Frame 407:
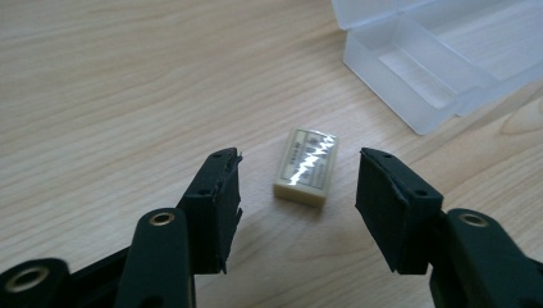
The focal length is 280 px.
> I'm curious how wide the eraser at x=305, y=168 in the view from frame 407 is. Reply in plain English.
Somewhere near 22 mm.
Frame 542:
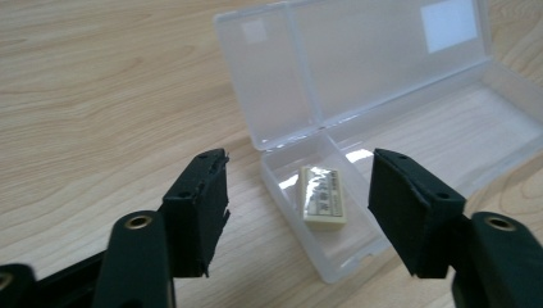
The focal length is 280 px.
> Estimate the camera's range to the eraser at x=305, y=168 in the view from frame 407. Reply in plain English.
Roughly 117 mm from the viewpoint.
